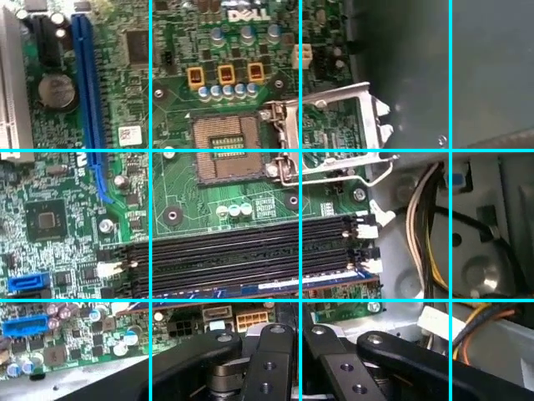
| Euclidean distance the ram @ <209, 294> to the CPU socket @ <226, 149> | 86 mm |
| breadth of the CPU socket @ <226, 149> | 39 mm |
